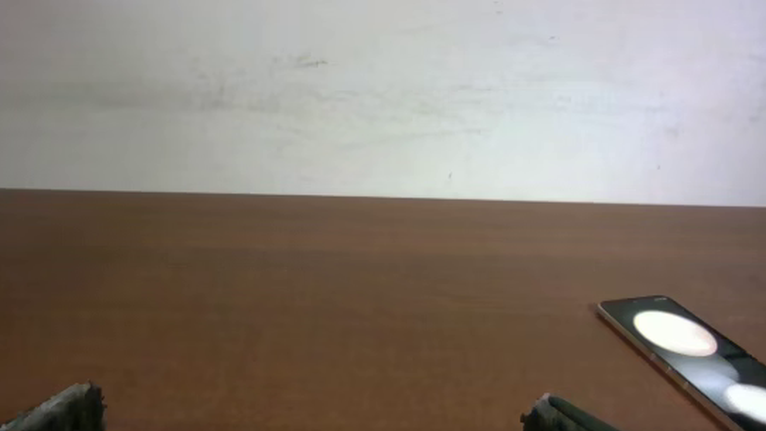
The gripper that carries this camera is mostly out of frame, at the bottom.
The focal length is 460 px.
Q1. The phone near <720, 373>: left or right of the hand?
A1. Right, no doubt.

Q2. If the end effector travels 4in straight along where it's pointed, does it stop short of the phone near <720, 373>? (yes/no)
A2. Yes

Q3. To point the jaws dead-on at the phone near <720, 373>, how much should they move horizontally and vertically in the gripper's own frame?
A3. Move the gripper 11.3in right and 5.9in down.

